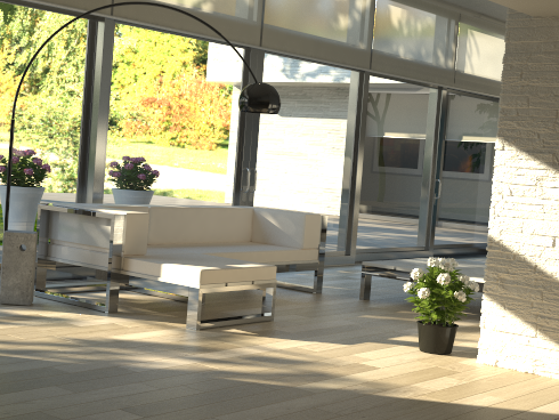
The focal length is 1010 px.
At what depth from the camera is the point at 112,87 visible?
26.2 ft

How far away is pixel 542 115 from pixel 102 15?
11.9 ft

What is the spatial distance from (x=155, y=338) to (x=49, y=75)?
2.74 m

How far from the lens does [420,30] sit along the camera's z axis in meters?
11.6

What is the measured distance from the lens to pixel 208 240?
314 inches

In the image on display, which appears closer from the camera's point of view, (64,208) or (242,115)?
(64,208)

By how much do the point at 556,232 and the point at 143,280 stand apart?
2514mm

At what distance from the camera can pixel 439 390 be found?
5.02 meters

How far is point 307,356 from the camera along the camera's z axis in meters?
5.60

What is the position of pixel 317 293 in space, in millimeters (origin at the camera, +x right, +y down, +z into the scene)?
(308, 685, 8318)

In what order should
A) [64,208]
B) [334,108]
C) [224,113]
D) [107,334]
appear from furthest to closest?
[334,108] > [224,113] > [64,208] > [107,334]

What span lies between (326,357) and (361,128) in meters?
5.52

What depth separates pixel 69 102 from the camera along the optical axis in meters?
7.76

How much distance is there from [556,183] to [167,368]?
2.33m

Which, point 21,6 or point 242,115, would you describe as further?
point 242,115

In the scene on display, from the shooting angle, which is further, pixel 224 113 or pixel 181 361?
pixel 224 113

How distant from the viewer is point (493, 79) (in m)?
13.1

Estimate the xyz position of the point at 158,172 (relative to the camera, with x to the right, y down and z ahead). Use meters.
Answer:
(-1.03, -0.31, 8.49)

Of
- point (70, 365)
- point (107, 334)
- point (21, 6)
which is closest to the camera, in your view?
point (70, 365)

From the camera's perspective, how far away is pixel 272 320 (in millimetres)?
6718

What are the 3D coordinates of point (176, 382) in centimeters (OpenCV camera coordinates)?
(-48, 80, 468)

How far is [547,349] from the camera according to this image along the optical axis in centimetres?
561

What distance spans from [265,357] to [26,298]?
187cm
